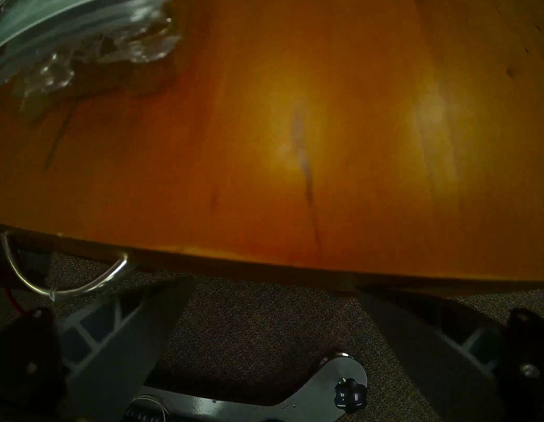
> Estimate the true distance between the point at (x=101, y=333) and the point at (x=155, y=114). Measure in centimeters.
Roughly 6.3 cm.
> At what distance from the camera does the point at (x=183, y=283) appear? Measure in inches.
I'd estimate 3.9 in.
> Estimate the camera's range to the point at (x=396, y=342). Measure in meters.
0.080 m or so.
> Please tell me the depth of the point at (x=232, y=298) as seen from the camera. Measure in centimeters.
About 63.9 cm.
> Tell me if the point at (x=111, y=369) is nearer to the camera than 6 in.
Yes.
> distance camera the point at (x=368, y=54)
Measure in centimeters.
It's about 7.3 cm away.
